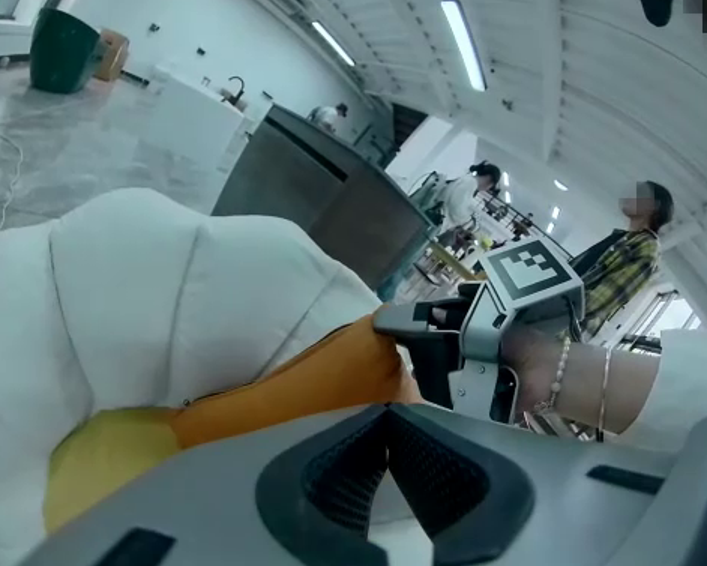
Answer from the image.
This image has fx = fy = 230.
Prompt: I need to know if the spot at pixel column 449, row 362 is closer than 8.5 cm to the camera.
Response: no

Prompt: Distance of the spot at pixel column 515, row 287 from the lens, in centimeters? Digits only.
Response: 14.3

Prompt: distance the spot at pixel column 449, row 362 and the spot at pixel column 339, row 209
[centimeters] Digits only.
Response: 48.6

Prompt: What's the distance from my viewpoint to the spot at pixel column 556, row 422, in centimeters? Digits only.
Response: 186.7

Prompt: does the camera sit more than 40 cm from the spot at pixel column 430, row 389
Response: no

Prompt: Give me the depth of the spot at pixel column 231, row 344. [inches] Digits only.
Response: 13.8

